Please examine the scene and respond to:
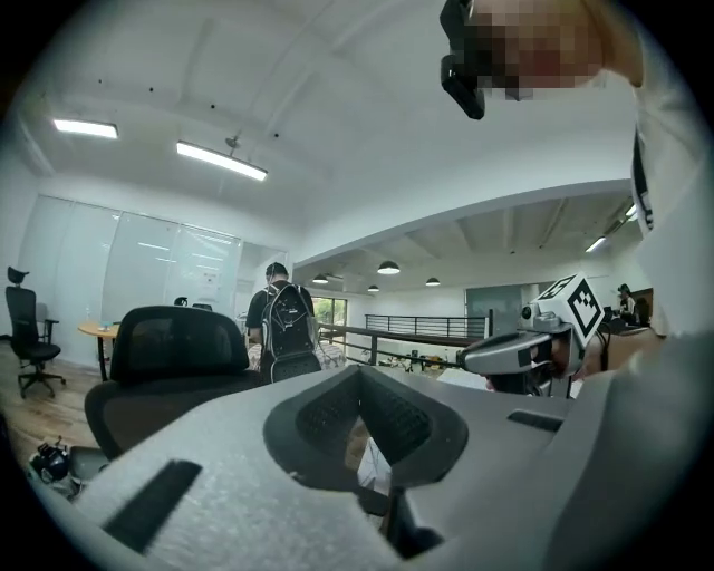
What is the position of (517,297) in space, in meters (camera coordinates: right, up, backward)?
(5.646, -0.514, -4.837)

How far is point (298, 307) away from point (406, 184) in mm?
1728

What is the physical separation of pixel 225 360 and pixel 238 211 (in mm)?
3272

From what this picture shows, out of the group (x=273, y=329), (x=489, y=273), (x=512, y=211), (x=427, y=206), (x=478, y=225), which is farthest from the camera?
(x=489, y=273)

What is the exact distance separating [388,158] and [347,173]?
2.852 feet

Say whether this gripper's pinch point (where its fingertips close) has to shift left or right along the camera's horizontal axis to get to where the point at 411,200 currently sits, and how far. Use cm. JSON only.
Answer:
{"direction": "right", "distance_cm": 51.8}

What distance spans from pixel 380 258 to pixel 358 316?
3.675m

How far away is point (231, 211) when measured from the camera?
244.6cm

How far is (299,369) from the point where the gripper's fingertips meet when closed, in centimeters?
108.1

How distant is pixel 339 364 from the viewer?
1575 millimetres

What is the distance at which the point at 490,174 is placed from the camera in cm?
111.2

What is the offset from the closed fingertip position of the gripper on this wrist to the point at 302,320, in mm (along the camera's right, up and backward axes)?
(-404, -196, -953)

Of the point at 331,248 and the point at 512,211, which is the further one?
the point at 512,211

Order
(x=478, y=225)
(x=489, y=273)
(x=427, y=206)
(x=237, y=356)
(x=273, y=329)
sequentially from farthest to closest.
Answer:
1. (x=489, y=273)
2. (x=478, y=225)
3. (x=427, y=206)
4. (x=273, y=329)
5. (x=237, y=356)

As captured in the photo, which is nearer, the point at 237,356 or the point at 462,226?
the point at 237,356

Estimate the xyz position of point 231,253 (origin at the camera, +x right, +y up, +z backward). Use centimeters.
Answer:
(-226.2, 51.1, -244.5)

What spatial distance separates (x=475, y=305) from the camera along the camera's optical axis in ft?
19.004

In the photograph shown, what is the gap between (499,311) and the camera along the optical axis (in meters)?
5.225

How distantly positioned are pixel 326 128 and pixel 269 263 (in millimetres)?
2534

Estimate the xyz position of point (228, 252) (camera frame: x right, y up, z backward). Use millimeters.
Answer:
(-2303, 526, -2403)

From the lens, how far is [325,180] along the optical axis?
2835mm

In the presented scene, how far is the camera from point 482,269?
553.8 centimetres

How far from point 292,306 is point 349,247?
154.5 cm

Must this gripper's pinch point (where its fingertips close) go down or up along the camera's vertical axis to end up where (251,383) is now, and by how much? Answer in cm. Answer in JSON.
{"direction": "down", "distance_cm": 25.8}

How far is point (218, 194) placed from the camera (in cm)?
224.1

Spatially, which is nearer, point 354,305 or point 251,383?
point 251,383

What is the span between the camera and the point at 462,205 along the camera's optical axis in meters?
1.291
